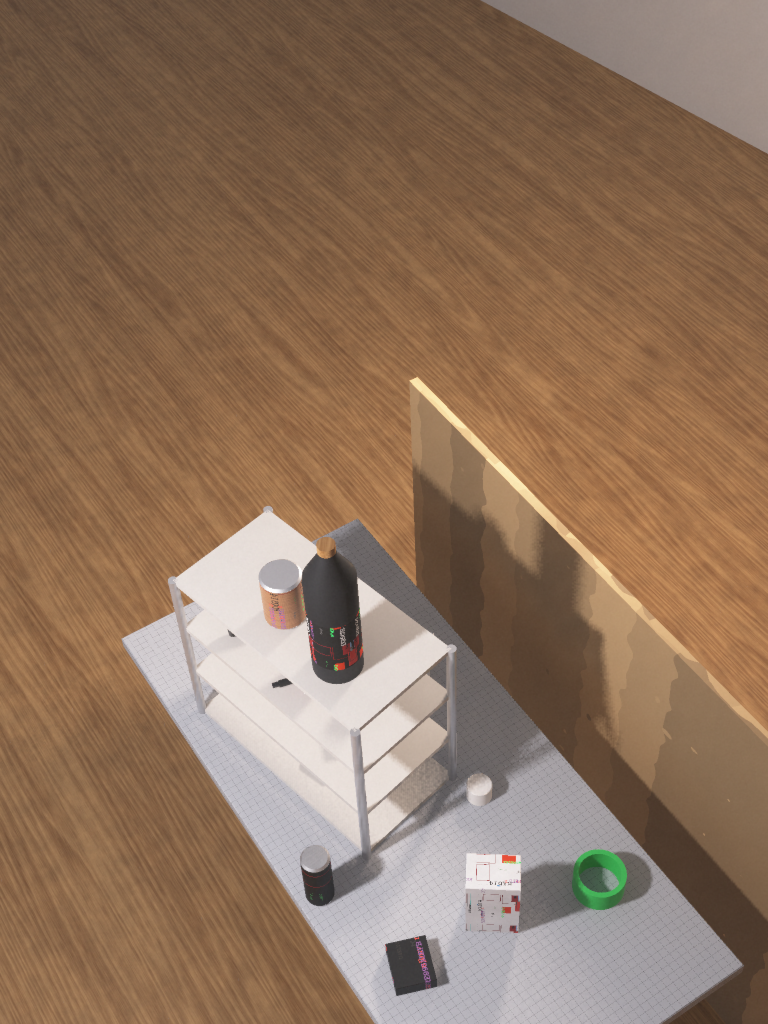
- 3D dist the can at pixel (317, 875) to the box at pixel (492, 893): 0.31 m
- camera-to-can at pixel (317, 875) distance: 2.58 m
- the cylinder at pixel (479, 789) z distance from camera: 2.77 m
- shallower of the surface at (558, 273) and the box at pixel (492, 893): the box at pixel (492, 893)
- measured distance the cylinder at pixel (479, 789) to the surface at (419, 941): 0.32 m
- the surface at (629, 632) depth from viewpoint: 2.74 m
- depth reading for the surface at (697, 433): 4.31 m
